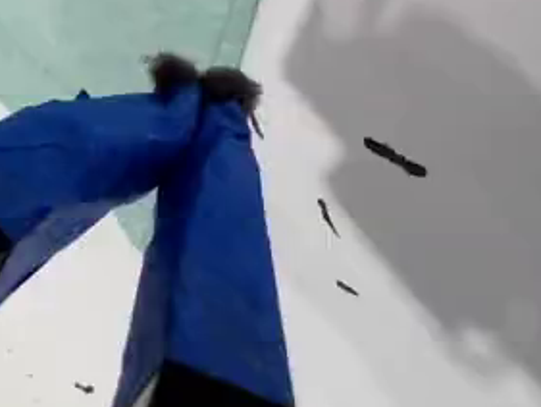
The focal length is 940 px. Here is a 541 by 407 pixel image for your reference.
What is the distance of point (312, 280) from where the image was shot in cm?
22.6

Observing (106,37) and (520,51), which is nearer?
(520,51)

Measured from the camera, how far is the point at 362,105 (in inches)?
8.01

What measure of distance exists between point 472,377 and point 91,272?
0.131m

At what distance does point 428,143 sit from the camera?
0.194 metres

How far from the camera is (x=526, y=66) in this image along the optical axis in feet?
0.574

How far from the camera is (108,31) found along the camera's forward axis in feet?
0.838

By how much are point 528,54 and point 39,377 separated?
215 millimetres

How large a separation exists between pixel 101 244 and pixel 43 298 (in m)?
0.044

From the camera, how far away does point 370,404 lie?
22.3 centimetres

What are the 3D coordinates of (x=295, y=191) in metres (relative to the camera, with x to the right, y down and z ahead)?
(0.006, -0.003, 0.223)

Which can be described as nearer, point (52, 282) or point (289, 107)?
point (289, 107)

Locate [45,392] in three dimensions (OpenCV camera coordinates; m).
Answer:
(-0.078, 0.065, 0.325)

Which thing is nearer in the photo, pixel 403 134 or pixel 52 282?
pixel 403 134

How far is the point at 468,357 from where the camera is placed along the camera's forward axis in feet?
0.658

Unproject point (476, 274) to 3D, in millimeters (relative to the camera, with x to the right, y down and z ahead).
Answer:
(41, 14, 194)

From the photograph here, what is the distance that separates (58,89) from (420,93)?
0.417 feet

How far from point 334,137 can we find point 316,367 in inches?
2.27

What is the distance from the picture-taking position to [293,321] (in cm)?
23.3

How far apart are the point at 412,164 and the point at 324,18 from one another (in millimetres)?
37

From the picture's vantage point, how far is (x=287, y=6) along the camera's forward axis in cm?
21.1
